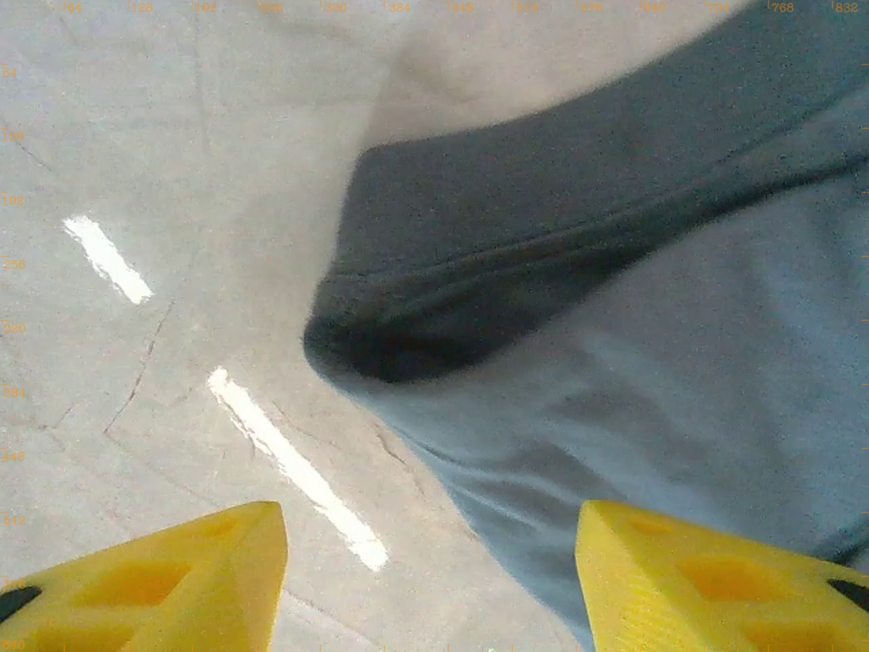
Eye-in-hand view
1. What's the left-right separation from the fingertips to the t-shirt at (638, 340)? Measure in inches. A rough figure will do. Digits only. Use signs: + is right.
2
